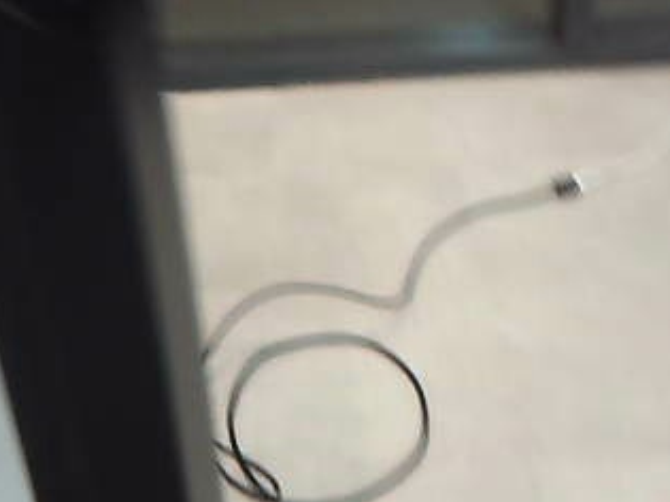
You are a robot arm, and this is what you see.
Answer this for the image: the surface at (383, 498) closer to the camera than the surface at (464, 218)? Yes.
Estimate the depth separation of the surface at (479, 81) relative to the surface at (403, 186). It's 0.27 meters deeper.
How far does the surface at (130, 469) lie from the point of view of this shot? It's 0.19 meters away.
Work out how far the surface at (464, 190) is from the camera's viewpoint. Depth: 1.58 meters.
